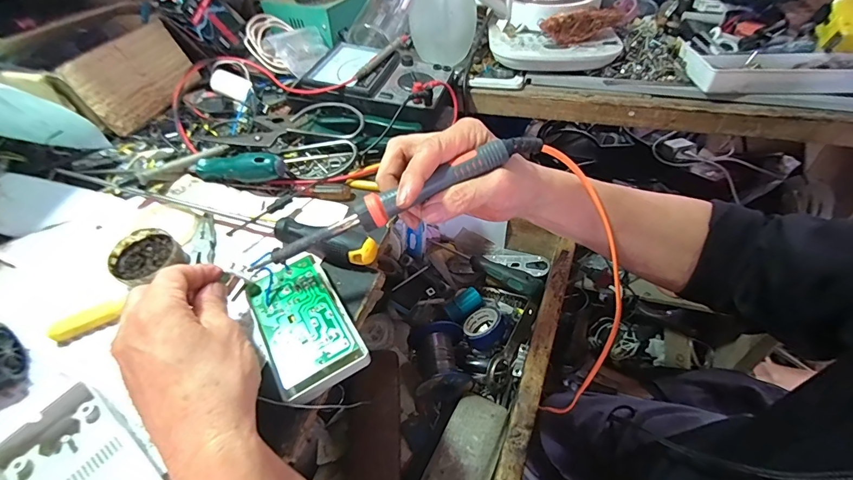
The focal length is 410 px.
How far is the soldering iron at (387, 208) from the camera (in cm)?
30.9
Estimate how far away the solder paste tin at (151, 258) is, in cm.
36.7
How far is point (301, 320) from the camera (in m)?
0.307
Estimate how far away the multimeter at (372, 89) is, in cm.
52.1
